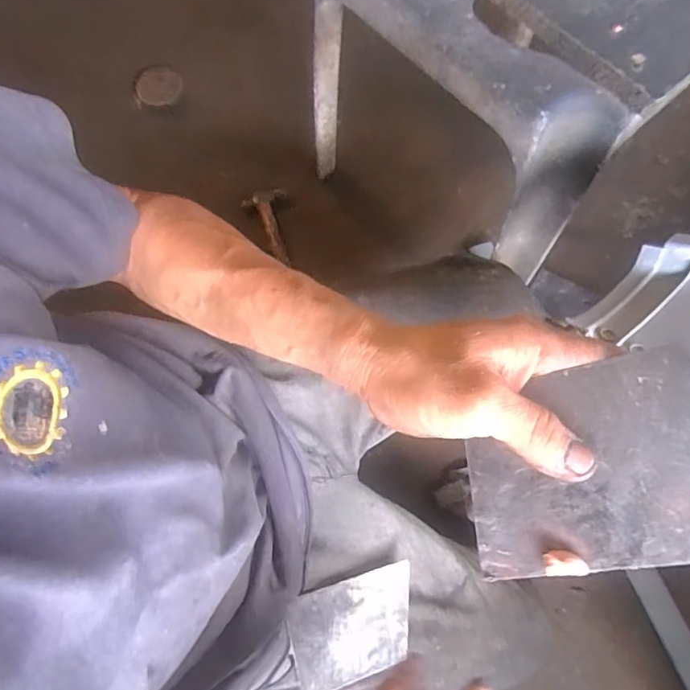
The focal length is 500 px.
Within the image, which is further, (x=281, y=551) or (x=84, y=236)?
(x=281, y=551)

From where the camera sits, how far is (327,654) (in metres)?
0.441

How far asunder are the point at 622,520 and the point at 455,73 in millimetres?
383

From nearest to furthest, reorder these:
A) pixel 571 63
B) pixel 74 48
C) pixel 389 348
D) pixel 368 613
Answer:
1. pixel 389 348
2. pixel 571 63
3. pixel 368 613
4. pixel 74 48

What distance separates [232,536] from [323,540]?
11.1 centimetres

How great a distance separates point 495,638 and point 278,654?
0.770 ft

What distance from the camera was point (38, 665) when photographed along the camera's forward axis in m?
0.247

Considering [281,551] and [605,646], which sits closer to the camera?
[281,551]

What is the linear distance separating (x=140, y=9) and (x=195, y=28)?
0.294 feet

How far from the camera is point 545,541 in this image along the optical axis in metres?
0.231

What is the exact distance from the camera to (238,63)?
851mm

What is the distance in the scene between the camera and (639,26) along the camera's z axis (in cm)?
38.7

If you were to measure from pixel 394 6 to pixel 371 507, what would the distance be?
0.465 meters

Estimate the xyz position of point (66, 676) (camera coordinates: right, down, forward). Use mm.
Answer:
(-139, 165, 262)

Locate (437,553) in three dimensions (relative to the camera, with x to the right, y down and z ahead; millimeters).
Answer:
(95, 212, 516)

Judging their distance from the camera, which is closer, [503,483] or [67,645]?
[503,483]

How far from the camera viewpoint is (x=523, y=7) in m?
0.403

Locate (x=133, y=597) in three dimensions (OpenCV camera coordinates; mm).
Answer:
(-120, 144, 296)

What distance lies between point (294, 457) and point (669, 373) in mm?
309

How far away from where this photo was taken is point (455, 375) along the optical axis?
0.699 feet

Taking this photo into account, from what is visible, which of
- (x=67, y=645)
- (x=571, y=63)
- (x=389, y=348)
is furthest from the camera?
(x=571, y=63)

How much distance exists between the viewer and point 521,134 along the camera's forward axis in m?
0.414

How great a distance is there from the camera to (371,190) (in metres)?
0.849
